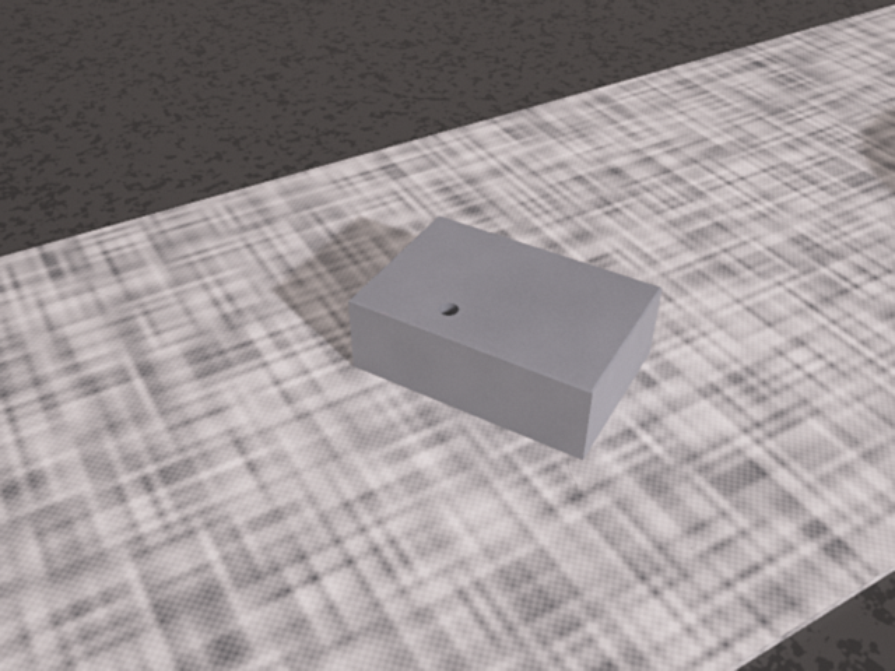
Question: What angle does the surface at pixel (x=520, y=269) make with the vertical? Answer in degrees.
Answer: 90°

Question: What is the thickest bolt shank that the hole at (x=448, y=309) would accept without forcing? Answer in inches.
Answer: 0.2 in

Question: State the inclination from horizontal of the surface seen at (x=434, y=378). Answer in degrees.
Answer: 90°

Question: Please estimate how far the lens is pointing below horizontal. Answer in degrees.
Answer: 40°

